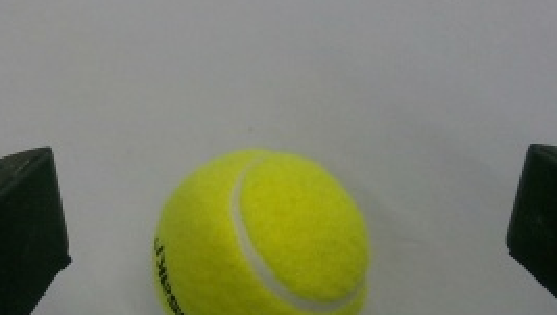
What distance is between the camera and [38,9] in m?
0.248

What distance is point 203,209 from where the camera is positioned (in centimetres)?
12.0

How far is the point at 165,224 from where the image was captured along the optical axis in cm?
12.8

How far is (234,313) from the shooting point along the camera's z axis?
0.112 meters

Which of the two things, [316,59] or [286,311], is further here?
[316,59]

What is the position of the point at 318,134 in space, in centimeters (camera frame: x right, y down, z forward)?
(1.7, -1.0, 20.4)

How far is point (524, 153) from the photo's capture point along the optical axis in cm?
19.9

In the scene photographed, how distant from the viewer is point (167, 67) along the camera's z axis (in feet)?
0.737

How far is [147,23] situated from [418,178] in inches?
6.27

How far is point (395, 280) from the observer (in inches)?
6.72

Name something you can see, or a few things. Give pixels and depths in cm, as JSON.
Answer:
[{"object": "ball", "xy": [263, 257], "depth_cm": 11.3}]

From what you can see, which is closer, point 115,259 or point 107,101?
point 115,259

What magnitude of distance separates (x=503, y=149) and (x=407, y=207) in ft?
0.172

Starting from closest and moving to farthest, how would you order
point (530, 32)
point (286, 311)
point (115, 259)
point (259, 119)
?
point (286, 311) < point (115, 259) < point (259, 119) < point (530, 32)

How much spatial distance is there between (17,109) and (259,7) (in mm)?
134

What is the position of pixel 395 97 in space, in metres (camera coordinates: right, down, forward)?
(0.054, -0.028, 0.215)

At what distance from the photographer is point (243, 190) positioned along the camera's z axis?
12.1cm

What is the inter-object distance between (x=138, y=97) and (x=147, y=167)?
4.1 centimetres
